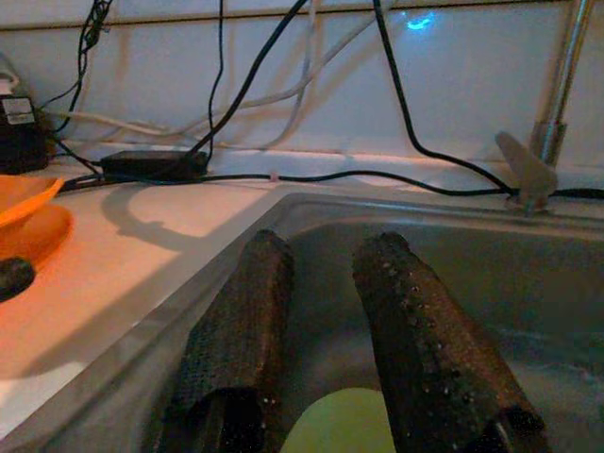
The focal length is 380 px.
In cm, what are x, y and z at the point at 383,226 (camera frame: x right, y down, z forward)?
(8.3, 0.5, 38.8)

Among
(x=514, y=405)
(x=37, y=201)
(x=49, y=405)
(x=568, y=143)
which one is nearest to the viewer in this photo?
(x=514, y=405)

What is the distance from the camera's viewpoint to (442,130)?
1.375 ft

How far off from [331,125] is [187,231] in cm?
22.4

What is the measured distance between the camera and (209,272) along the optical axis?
27.4 cm

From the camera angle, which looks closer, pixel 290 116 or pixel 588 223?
pixel 588 223

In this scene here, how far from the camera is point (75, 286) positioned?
0.854ft

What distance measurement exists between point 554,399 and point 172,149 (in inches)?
21.18

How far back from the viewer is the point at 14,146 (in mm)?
528

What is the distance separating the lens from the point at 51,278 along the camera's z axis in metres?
0.271

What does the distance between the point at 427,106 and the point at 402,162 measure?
0.070 meters

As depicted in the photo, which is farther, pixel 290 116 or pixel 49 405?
pixel 290 116

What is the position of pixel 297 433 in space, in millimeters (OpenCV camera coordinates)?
(-4, 181, 318)

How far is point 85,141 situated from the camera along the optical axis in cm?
57.5

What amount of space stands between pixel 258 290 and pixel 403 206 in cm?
35.1

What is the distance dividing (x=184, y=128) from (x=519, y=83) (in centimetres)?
40.8

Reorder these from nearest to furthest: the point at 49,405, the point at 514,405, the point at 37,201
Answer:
the point at 514,405 < the point at 49,405 < the point at 37,201

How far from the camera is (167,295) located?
244mm

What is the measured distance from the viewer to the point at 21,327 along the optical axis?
21.8 cm

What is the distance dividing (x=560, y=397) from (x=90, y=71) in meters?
0.699

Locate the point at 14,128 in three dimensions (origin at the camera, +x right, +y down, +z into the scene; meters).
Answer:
(-0.408, -0.131, 0.528)

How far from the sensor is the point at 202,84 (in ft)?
1.591

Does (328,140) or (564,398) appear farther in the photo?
(328,140)
